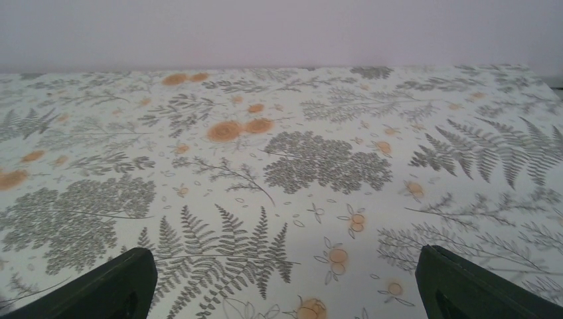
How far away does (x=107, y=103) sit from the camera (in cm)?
41.7

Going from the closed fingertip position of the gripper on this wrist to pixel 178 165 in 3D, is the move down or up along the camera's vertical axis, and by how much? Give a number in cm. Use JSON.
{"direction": "up", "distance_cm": 3.0}

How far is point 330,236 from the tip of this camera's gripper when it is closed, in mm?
134

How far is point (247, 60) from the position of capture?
44.8 cm

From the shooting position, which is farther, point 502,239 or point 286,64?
point 286,64

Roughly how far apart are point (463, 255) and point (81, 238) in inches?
12.03

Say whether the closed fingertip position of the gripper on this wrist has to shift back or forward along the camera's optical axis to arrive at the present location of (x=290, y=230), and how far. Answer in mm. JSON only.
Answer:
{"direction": "forward", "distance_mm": 135}

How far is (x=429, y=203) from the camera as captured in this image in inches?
9.24

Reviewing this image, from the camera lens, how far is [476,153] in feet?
0.884

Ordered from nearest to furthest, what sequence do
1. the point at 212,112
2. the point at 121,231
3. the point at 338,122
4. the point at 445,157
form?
1. the point at 121,231
2. the point at 445,157
3. the point at 338,122
4. the point at 212,112

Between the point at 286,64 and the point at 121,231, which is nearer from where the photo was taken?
the point at 121,231

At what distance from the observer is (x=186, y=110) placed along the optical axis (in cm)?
38.0

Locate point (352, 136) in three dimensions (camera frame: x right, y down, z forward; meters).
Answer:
(0.074, -0.027, 0.306)

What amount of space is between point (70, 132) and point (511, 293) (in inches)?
18.01

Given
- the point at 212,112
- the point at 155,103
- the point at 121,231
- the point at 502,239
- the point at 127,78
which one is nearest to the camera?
the point at 502,239

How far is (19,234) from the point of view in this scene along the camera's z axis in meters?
0.255

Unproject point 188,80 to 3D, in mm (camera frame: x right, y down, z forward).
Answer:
(-147, -128, 444)

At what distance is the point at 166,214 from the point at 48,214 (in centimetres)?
12.1

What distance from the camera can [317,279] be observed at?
0.652 ft

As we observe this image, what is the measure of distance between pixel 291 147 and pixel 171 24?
0.291m

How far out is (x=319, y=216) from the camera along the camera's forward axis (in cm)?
23.7

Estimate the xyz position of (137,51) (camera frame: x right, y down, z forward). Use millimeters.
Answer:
(-243, -185, 473)

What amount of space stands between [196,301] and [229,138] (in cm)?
17.8

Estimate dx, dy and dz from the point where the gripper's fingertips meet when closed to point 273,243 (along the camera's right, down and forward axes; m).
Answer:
(-0.009, 0.030, 0.127)

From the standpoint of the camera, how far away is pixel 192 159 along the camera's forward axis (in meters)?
0.306

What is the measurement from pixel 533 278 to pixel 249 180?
0.223m

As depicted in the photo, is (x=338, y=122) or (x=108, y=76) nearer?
(x=338, y=122)
